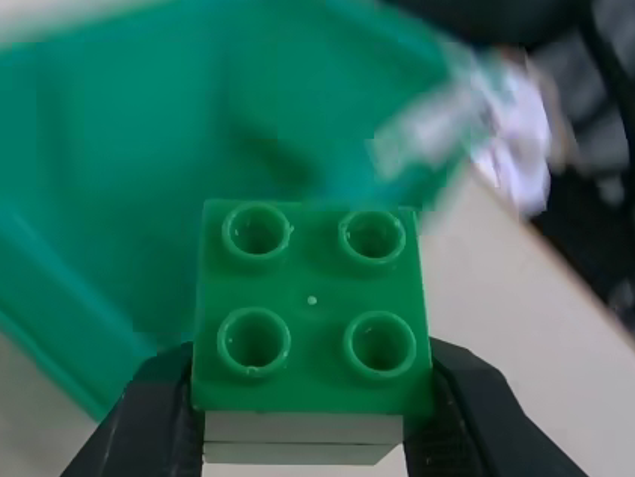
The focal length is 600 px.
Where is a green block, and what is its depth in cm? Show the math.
Location: (311, 331)
Endpoints: (196, 304), (423, 311)
Span in the image = √((423 − 196)² + (311 − 304)²) = 227 px
Real span ≈ 3.2 cm
Distance = focal length × real span / span in the image = 600 × 3.2 / 227 = 8.5 cm
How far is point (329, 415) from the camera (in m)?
0.079
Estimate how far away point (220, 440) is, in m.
0.089
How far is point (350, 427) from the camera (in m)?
0.083
